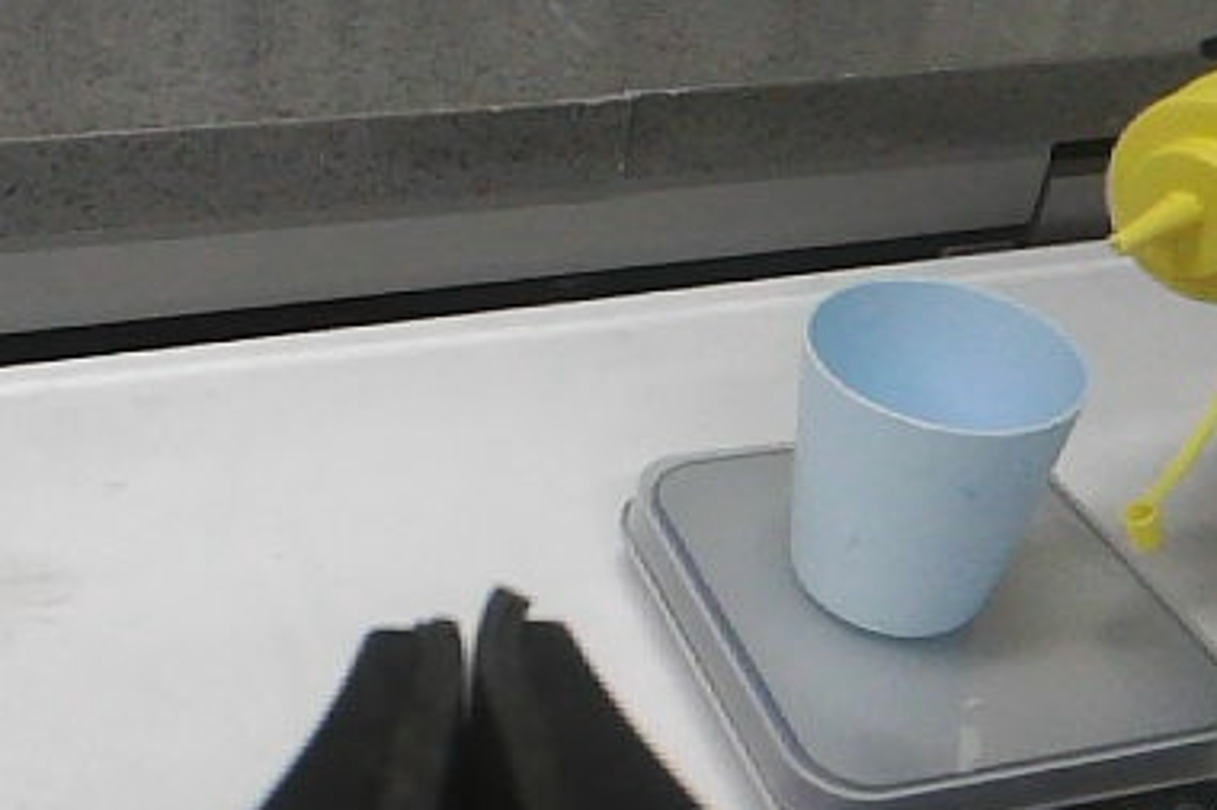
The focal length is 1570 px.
Edge to edge, the cup at pixel column 943, row 388 spans 6 cm.
Measured along its longest side, the cup at pixel column 943, row 388 is about 10 cm.
